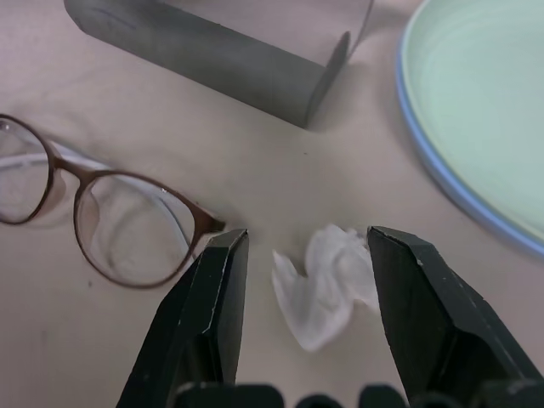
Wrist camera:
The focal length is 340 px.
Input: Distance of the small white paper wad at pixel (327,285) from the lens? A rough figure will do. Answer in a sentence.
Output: I'd say 0.15 m.
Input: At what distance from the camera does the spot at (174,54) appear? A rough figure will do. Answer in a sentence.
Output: Its depth is about 0.17 m.
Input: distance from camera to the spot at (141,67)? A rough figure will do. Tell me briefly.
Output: Around 0.19 m.
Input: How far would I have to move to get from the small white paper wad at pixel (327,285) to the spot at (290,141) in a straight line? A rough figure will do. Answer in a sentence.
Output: The distance is about 0.07 m.
